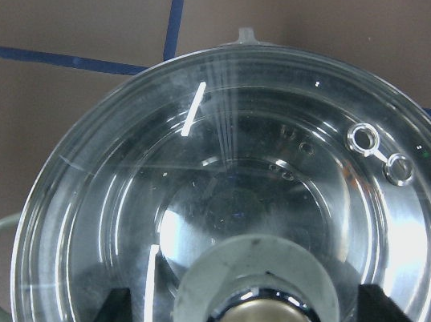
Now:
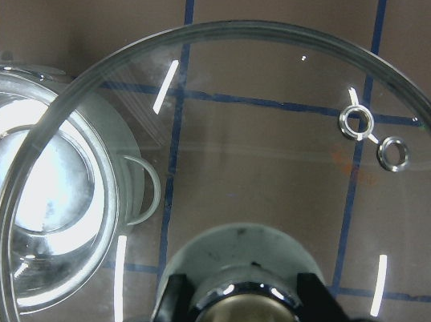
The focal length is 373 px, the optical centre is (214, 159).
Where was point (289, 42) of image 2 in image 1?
moved
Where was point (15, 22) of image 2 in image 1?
[208, 7]
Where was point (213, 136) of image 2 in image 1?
out of view
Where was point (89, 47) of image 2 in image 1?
[313, 45]
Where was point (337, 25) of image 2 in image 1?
out of view
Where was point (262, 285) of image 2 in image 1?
on the gripper
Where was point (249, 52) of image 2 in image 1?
out of view
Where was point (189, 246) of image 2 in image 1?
moved
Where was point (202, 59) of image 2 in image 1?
out of view
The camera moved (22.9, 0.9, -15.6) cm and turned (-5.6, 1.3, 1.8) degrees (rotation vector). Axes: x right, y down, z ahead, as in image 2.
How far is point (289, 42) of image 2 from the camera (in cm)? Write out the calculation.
Same point in image 1: it moved, so can't triangulate
Depth by eye ≈ 19.0 cm
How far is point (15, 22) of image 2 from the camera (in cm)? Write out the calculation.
Same point in image 1: (208, 7)
Lens distortion: small
Corrected for the turn = (208, 7) rotated by (5.6, -1.3, -1.8) degrees = (193, -37)
Parallax in x = 193 - 15 = 178 px
Pixels from centre = 193 - 214 = -21 px
Depth = (focal length · move right - pixels from centre · move ahead) / parallax = (373 · 22.9 - (-21) · (-15.6)) / 178 = (8541.7 - 327.6) / 178 = 8214.1 / 178 = 46.1 cm
